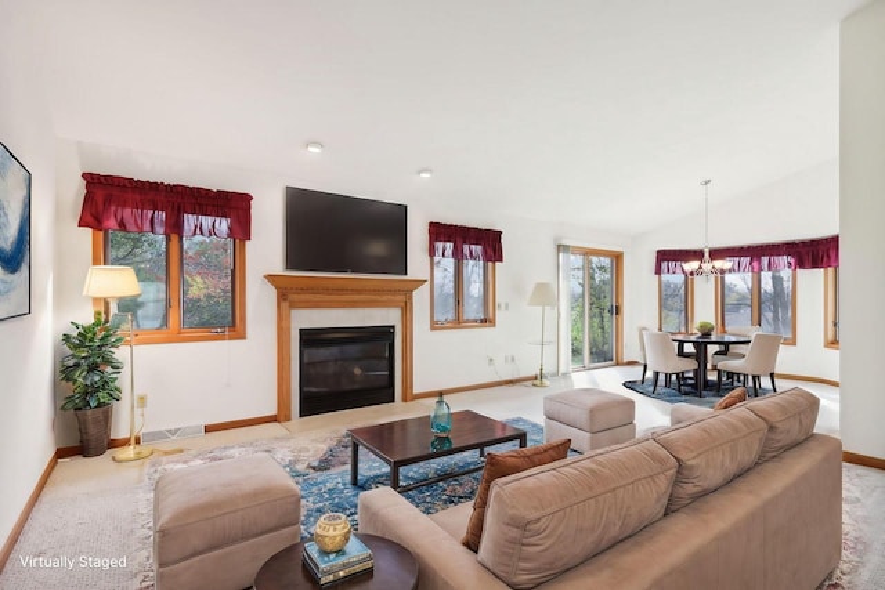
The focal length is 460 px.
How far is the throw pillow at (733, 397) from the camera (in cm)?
218.8
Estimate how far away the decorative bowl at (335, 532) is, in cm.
122.3
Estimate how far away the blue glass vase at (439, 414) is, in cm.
287.1
